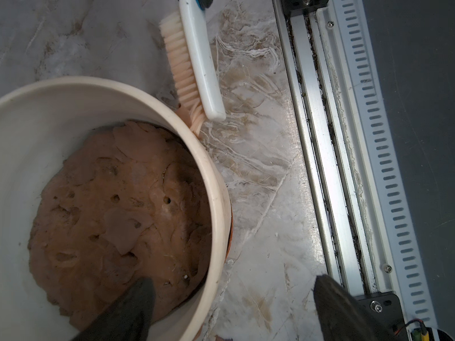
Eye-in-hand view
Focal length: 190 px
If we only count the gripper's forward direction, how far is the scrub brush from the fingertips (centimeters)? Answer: 11.0 centimeters along the approach axis.
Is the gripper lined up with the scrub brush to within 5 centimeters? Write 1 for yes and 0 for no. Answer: 0
